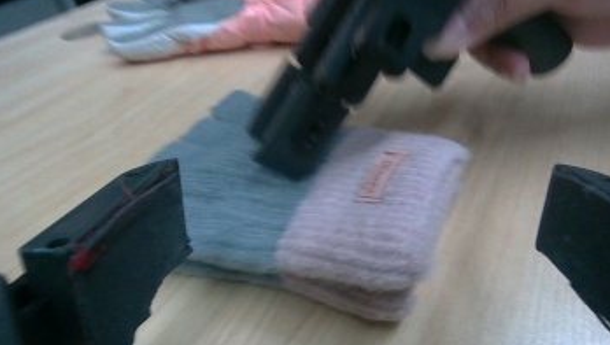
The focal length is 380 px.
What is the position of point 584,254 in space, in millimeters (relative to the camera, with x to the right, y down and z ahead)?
(60, 18, 78)

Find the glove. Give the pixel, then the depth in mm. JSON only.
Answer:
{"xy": [375, 218], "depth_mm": 134}

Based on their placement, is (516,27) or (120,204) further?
(516,27)

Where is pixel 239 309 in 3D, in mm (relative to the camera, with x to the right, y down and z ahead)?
(-26, 54, 154)

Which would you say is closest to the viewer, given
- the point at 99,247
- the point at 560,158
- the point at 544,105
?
the point at 99,247

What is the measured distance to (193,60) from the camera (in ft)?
1.09

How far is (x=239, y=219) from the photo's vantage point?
168 mm

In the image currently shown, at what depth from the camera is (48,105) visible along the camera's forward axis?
0.30m

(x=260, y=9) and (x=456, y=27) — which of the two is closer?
(x=456, y=27)

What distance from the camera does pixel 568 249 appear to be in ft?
0.27

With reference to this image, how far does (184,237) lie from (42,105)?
28.2 centimetres

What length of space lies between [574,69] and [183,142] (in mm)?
262

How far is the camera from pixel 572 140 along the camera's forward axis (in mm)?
199

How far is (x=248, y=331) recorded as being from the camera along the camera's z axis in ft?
0.48

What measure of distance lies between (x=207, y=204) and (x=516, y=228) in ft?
0.46

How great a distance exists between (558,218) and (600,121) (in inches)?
6.70

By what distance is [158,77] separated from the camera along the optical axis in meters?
0.32

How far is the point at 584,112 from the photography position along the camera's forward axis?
0.705 ft
